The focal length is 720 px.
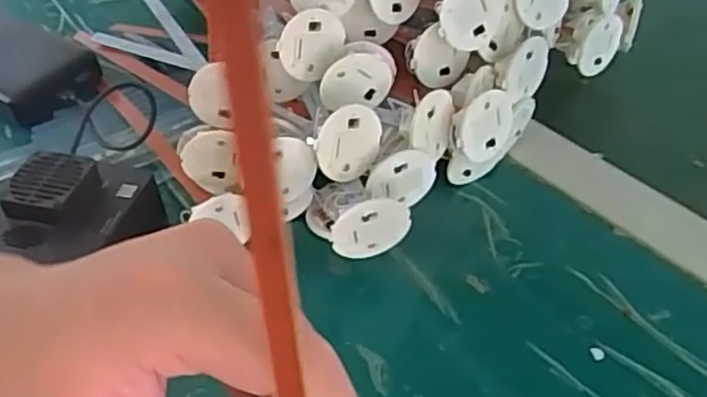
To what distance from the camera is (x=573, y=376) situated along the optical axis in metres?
0.33

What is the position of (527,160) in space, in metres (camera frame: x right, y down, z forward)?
(0.105, -0.023, 0.436)

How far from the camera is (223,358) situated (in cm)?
17.0

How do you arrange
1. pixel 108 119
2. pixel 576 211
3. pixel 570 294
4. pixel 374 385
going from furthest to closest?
pixel 108 119 > pixel 576 211 > pixel 570 294 > pixel 374 385

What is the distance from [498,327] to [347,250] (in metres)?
0.08

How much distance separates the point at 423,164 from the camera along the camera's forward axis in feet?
1.18

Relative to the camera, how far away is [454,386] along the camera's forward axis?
1.057ft

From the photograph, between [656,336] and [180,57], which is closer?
[656,336]

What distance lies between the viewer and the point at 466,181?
413 millimetres

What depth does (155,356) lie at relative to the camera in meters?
0.17

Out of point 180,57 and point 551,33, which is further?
point 180,57

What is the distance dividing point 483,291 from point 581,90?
222 mm

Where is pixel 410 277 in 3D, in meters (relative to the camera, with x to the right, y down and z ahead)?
(0.029, 0.041, 0.373)

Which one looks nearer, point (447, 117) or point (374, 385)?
point (374, 385)

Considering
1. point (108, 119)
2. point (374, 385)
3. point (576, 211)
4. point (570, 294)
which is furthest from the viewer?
point (108, 119)

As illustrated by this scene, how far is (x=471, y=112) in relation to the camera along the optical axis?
14.21 inches

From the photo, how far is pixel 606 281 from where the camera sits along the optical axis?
1.191ft

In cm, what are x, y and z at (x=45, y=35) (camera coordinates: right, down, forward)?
(-23.7, -12.6, 53.3)

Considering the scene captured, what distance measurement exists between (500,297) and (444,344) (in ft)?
0.13

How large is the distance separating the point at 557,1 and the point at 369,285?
19.9 cm

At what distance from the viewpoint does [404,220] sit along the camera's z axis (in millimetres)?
343

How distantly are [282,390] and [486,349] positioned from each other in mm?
198
